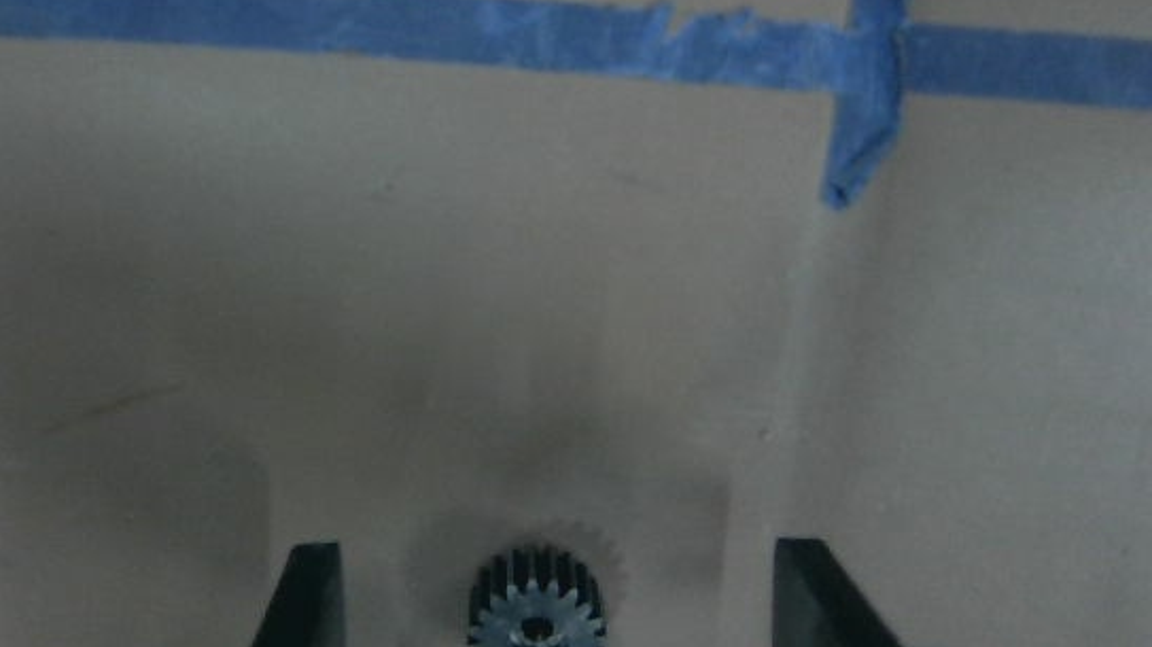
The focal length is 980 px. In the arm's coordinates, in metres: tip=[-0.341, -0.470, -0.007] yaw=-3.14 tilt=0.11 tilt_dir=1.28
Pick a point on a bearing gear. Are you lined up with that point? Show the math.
Bearing gear: at (537, 609)
Spot straight below the gripper: (554, 582)
Offset right in the image ~ -0.003 m
Offset up in the image ~ -0.001 m
Image right, in the arm's axes = (cos(yaw), sin(yaw)) = (cos(-3.14), sin(-3.14)) = (-1.000, -0.002)
Image up, in the arm's axes = (-sin(yaw), cos(yaw)) = (0.002, -1.000)
Move = offset right * image right + offset up * image up = -0.003 * (-1.000, -0.002) + (-0.001) * (0.002, -1.000) = (0.003, 0.001) m
New position = tip + move = (-0.341, -0.470) + (0.003, 0.001) = (-0.338, -0.469) m
Distance to move = sqrt(0.003**2 + 0.001**2) = 0.003 m
Lined up (within 0.02 m)? 0.003 < 0.02, so yes
